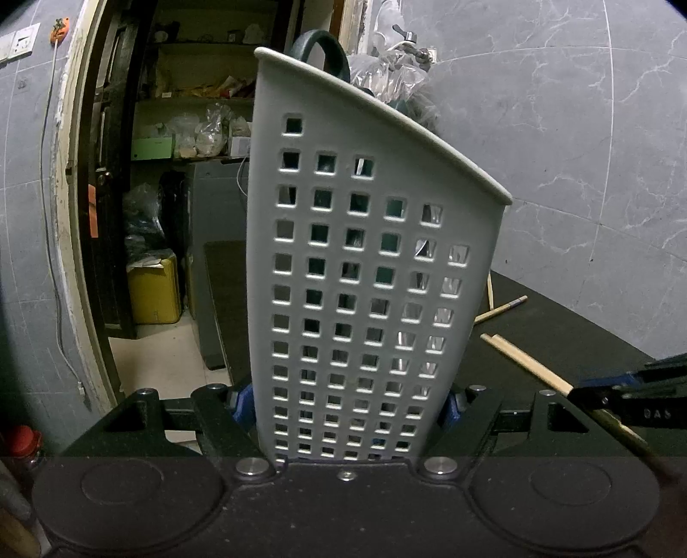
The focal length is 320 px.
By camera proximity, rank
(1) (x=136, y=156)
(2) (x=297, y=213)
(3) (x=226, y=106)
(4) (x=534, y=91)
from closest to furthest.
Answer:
(2) (x=297, y=213) → (4) (x=534, y=91) → (1) (x=136, y=156) → (3) (x=226, y=106)

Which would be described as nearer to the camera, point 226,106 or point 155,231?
point 155,231

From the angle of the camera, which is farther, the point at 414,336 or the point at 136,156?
the point at 136,156

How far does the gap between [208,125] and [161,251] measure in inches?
32.51

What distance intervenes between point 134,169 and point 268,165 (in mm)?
1958

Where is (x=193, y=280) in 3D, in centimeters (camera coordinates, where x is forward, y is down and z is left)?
(113.5, -6.6, 57.8)

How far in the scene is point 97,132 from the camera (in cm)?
96.4

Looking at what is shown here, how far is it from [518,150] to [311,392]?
563 mm

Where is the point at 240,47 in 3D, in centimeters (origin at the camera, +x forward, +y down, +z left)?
(142.9, -150.9, 63.4)

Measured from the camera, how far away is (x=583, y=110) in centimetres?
33.0

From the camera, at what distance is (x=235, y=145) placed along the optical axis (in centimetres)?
168.7

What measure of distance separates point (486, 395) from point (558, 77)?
563mm

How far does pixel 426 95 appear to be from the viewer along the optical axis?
50.6 cm

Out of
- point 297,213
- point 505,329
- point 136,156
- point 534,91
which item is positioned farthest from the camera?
point 136,156

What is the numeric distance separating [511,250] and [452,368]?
50.8cm

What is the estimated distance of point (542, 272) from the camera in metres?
0.462

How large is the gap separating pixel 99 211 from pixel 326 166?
1558 mm

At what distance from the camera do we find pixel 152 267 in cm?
137.3

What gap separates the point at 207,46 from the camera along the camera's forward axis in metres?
1.348

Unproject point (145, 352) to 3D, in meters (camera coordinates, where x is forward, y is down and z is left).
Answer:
(1.317, 0.263, 0.957)

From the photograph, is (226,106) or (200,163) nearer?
(200,163)

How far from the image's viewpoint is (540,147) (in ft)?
1.394

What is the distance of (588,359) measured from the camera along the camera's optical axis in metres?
0.279
